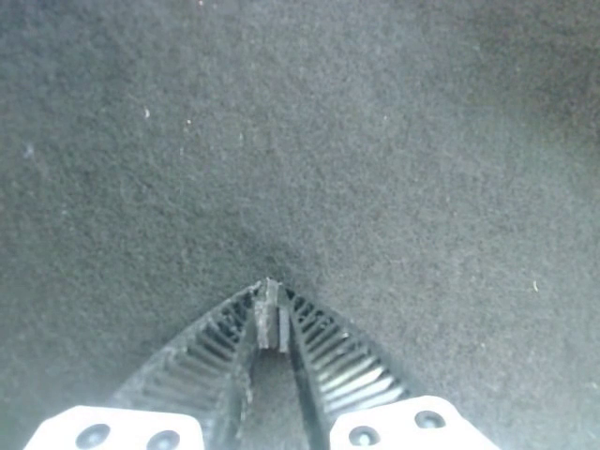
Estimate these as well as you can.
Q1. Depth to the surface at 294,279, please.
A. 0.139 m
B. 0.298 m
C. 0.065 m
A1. A.

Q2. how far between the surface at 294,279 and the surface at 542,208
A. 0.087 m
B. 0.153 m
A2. A.

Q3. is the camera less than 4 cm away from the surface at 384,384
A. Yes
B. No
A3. B.

